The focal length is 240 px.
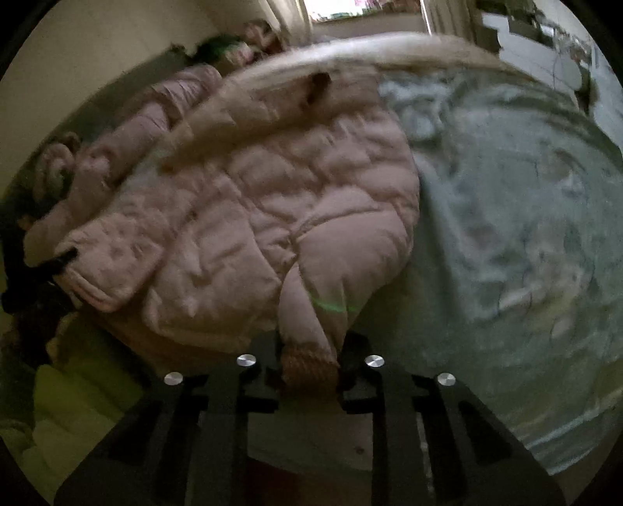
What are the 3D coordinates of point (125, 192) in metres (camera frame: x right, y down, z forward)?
(-0.638, -0.221, 0.625)

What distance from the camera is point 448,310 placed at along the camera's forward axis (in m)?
0.140

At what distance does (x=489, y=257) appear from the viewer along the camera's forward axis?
0.152 m

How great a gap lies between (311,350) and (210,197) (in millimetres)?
253

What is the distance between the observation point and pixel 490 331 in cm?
11.7

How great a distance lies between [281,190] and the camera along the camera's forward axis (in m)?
0.240

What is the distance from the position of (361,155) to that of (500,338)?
20.6 centimetres

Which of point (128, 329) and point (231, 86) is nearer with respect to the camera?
point (128, 329)

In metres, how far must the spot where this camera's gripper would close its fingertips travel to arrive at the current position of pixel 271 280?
0.050

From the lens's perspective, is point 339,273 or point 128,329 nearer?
point 339,273

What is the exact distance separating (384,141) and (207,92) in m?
1.313

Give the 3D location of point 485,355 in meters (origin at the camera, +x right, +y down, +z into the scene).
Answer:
(0.109, 0.062, 0.110)

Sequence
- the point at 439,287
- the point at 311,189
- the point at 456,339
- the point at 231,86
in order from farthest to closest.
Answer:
the point at 231,86
the point at 311,189
the point at 439,287
the point at 456,339

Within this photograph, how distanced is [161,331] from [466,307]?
24.8 centimetres

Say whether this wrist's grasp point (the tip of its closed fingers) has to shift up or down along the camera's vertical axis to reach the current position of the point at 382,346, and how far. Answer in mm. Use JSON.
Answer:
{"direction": "down", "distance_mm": 23}

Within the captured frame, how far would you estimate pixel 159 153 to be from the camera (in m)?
0.705

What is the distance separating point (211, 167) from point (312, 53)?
3.850 ft

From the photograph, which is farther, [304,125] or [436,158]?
[304,125]

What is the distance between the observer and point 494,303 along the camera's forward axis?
0.420 feet

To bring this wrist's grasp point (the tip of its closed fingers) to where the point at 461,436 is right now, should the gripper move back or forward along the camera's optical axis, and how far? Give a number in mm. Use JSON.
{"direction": "back", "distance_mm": 89}

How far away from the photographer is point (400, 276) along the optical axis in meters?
0.169

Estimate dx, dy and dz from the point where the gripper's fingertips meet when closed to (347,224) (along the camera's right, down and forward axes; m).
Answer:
(0.024, -0.058, 0.029)

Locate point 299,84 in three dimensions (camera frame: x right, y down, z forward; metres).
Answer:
(-0.020, -0.307, 0.347)

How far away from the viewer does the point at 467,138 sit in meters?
0.236

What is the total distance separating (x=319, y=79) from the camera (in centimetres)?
33.4

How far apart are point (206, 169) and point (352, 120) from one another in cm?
24.3

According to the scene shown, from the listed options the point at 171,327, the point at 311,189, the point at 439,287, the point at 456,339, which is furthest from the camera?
the point at 311,189
